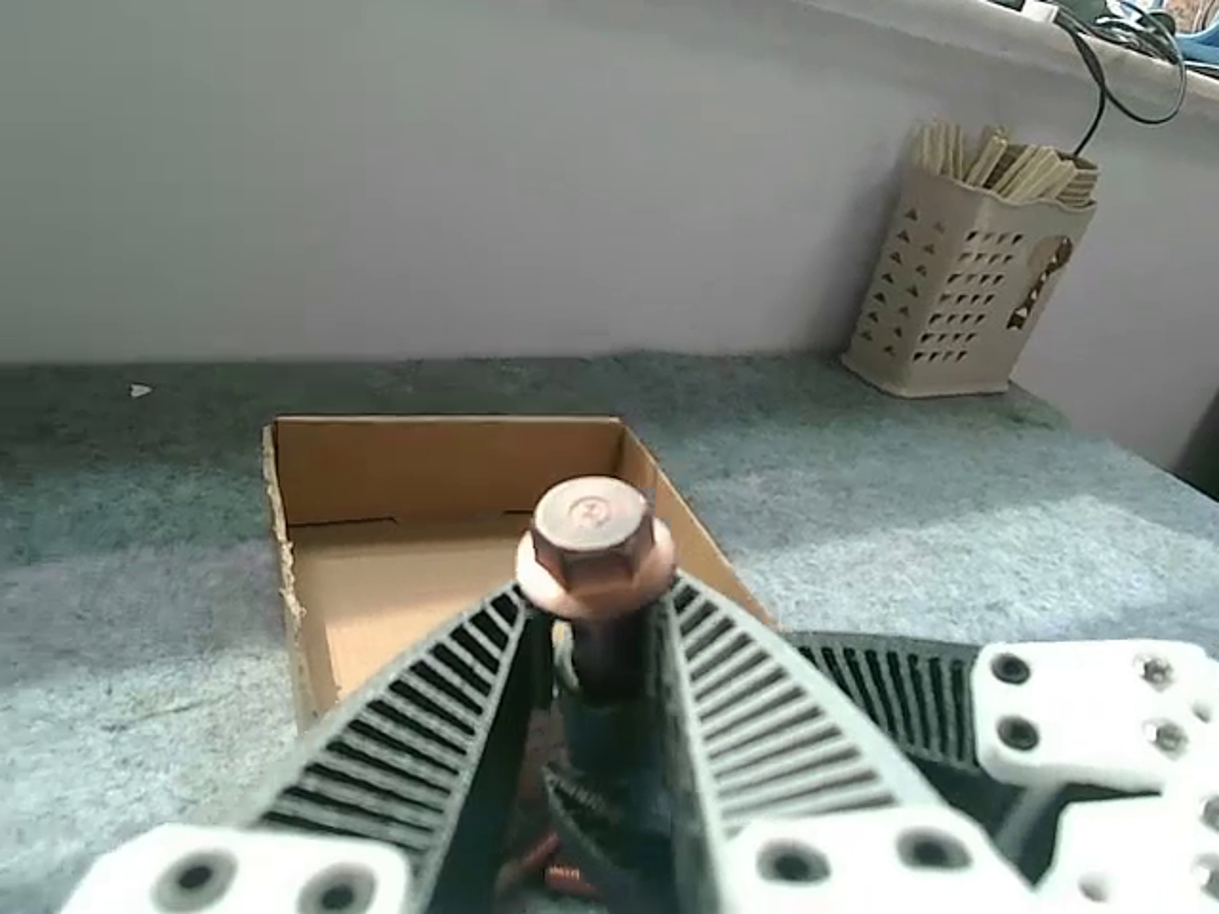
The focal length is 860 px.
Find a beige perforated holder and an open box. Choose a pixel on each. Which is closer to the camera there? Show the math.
Beige perforated holder: pixel (972, 250), depth ≈ 59.9 cm
Open box: pixel (459, 444), depth ≈ 37.1 cm
Depths: 37.1 < 59.9
Answer: open box
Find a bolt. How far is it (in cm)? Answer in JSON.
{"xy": [595, 543], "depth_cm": 11.1}
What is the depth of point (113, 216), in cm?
40.9
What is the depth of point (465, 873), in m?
0.085
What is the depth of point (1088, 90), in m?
0.678
